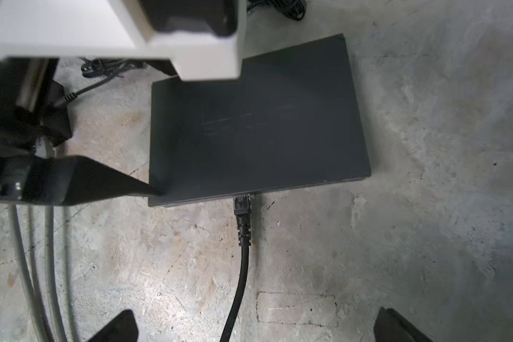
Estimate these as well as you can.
(1) Hey, in this wrist-cam shot, is the switch located at <266, 128> down or up from the plug located at <242, 204>?
(A) up
(B) down
Solution: A
(2) Does the claw lie to the left of the switch located at <266, 128> here?
(A) Yes
(B) No
Solution: A
(3) So if the arm pushes the gripper 200 millimetres forward, do the fingertips end up past the switch located at <266, 128> or not?
(A) No
(B) Yes
Solution: B
